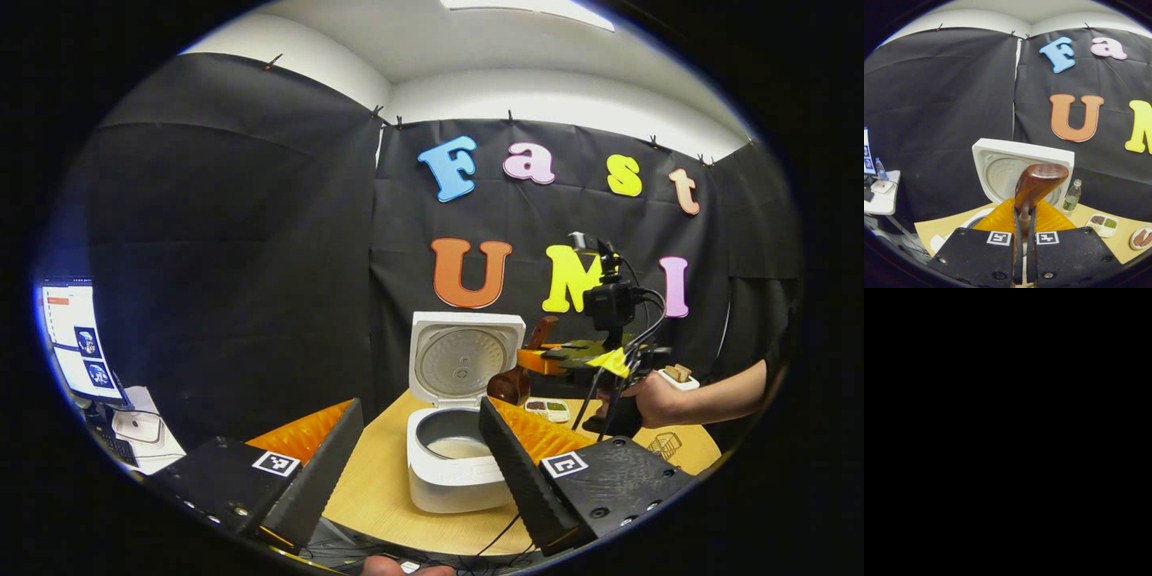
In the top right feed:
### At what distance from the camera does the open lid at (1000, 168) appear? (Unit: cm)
27.7

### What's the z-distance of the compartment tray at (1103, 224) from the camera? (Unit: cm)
32.4

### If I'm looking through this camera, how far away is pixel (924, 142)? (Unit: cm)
88.3

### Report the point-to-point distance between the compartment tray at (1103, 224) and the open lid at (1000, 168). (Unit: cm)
54.0

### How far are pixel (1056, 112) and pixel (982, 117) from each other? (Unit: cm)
48.1

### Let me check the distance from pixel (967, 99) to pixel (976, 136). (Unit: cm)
32.6

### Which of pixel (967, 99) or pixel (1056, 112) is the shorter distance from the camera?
pixel (1056, 112)

